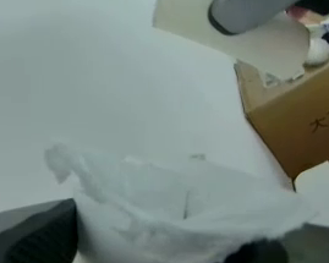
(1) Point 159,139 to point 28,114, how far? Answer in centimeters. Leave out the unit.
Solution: 22.2
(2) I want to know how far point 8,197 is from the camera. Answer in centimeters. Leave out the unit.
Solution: 13.9
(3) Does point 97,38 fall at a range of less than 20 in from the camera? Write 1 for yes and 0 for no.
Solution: 1
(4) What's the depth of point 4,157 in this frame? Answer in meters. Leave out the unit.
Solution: 0.149
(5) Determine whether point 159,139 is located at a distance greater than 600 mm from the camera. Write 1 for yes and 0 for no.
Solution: 0
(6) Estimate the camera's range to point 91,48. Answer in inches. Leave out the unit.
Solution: 12.2
